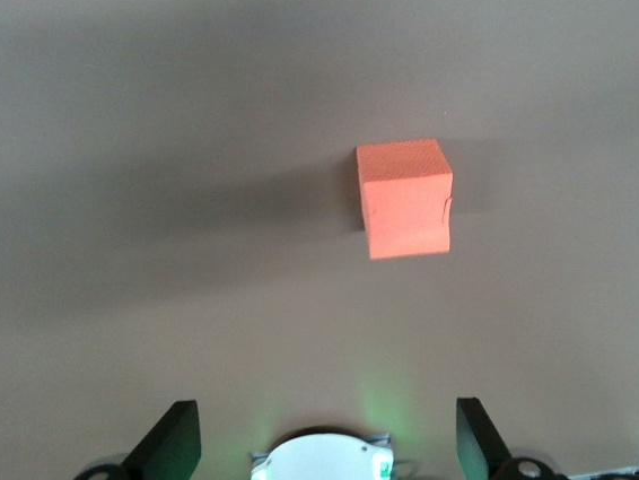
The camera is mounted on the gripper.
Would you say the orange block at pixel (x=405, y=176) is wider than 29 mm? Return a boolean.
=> true
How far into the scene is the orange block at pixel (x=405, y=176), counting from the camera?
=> about 298 mm
